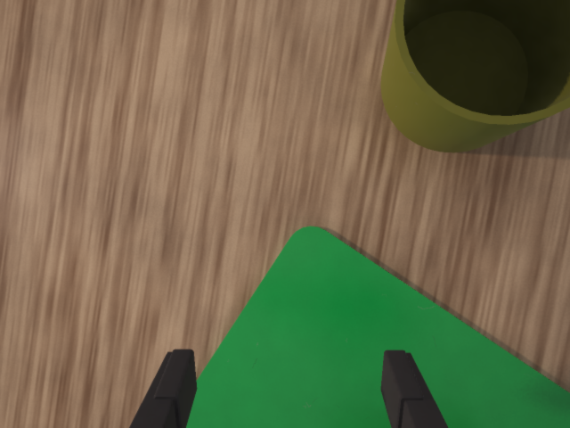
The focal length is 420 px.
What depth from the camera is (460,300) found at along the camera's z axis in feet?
0.759

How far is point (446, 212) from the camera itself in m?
0.231

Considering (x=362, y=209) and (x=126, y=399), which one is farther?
(x=126, y=399)

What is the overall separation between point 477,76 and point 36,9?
0.884 feet

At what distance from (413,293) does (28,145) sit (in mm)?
254

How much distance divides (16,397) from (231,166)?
209mm

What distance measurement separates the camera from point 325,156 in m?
0.241

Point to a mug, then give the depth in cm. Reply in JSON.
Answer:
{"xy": [475, 69], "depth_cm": 22.3}

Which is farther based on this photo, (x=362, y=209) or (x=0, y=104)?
(x=0, y=104)

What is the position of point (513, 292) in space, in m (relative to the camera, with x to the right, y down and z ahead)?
(0.122, 0.042, 0.227)

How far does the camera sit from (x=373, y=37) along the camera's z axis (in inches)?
9.27

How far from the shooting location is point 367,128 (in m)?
0.237

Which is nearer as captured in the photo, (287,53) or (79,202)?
(287,53)

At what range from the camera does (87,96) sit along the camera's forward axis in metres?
0.264

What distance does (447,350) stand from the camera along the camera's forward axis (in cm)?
23.0

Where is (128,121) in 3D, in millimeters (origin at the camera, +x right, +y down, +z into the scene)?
(-96, -57, 260)

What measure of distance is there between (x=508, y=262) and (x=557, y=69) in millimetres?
98

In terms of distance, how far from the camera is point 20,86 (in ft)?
0.892
